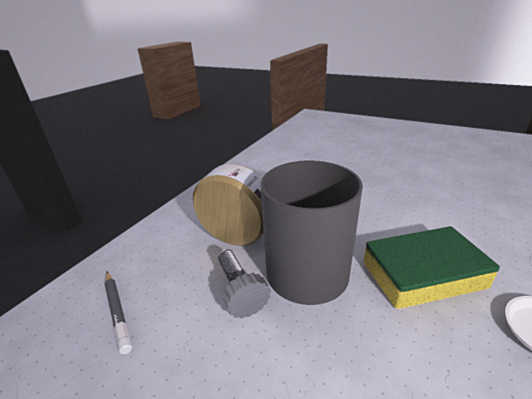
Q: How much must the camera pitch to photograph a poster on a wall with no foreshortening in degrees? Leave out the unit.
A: 32
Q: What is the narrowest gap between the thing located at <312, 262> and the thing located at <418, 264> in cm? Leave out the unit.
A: 1.7
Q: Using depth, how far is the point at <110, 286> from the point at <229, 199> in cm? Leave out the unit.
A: 13.5
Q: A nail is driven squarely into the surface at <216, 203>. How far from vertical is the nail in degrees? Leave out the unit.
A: 90
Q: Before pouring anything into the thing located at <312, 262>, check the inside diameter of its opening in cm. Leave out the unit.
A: 7.6
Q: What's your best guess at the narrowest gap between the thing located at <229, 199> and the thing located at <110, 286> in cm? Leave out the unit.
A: 9.9
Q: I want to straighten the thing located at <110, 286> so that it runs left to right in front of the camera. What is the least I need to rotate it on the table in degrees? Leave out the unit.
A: 59
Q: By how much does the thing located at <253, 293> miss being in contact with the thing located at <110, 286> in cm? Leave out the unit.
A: 7.6
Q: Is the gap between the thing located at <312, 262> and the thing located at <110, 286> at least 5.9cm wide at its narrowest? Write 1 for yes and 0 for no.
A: 1
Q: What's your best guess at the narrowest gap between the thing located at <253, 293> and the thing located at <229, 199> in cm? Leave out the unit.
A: 2.6
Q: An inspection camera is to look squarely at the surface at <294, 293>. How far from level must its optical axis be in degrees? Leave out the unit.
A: 0
